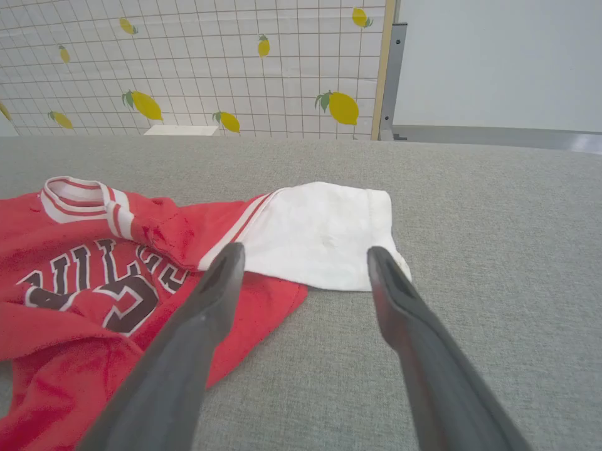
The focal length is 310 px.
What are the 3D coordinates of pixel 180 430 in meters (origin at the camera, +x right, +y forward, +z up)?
(-0.023, 0.059, -0.040)

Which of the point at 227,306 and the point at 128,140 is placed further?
the point at 128,140

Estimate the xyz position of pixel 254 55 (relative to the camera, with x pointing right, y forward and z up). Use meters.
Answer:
(-0.120, 0.788, 0.441)

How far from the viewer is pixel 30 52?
0.857 m

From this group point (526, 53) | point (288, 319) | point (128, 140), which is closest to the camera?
point (288, 319)

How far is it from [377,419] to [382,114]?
1.002m

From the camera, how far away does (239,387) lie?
0.169 m

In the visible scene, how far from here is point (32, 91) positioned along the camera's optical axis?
37.30 inches

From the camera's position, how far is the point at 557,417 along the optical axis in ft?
0.503

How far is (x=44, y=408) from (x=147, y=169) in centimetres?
25.9

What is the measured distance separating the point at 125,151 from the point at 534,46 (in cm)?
106.7

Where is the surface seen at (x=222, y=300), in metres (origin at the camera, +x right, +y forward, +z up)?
(-0.021, 0.081, -0.020)

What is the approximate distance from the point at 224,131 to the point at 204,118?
0.070 meters

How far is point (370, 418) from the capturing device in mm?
157

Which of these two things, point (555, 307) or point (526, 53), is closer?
point (555, 307)

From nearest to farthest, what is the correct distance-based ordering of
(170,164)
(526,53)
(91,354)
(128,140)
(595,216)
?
(91,354), (595,216), (170,164), (128,140), (526,53)

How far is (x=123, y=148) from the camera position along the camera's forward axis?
0.387 meters

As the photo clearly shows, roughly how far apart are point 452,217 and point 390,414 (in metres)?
0.171

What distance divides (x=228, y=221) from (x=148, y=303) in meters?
0.075

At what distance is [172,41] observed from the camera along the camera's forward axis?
0.790 meters

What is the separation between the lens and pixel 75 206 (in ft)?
0.857

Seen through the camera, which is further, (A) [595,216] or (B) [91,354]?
(A) [595,216]

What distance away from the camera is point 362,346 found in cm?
18.3
